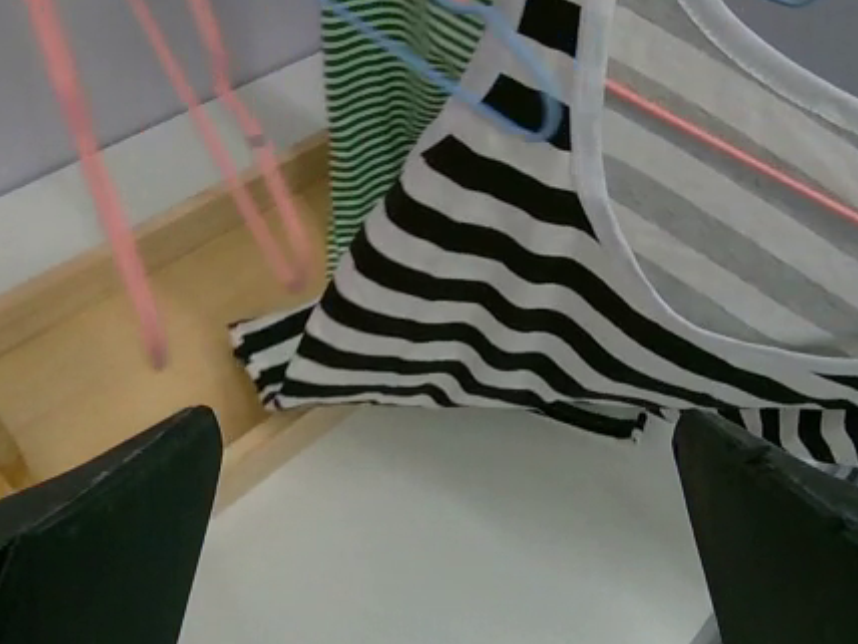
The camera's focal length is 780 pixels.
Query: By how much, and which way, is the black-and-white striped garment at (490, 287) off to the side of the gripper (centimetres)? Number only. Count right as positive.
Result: 1.5
